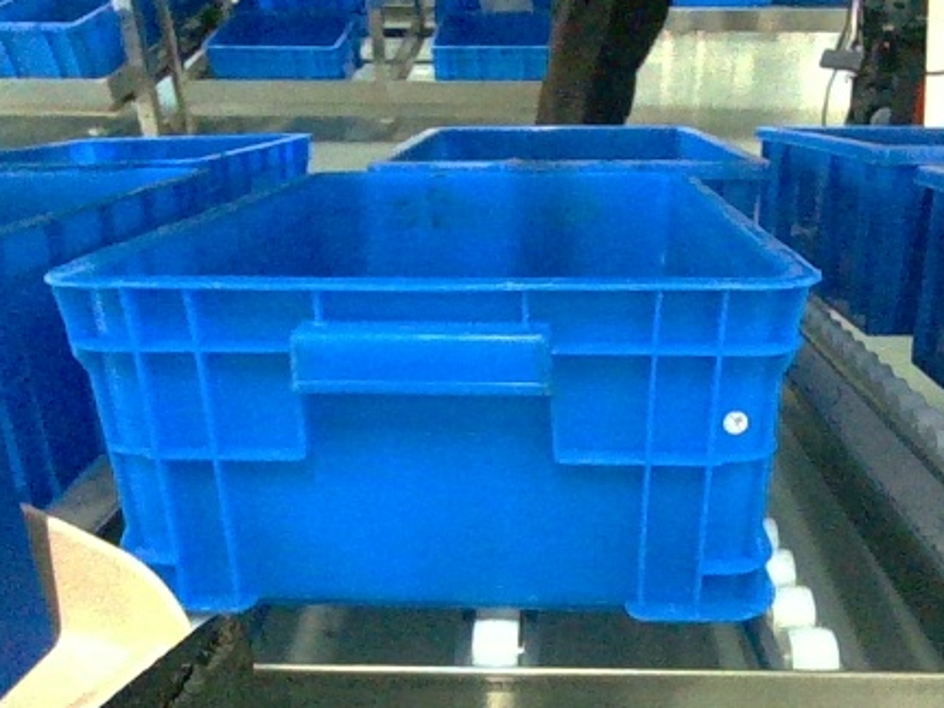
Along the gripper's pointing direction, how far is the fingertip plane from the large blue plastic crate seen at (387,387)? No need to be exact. The remaining forward travel before the fingers are even with the large blue plastic crate seen at (387,387) is 9 inches.
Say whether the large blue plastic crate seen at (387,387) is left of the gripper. yep
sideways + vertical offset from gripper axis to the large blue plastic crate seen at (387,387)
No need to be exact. The in-plane displacement from the gripper axis to the large blue plastic crate seen at (387,387) amounts to 3 inches left and 3 inches down.
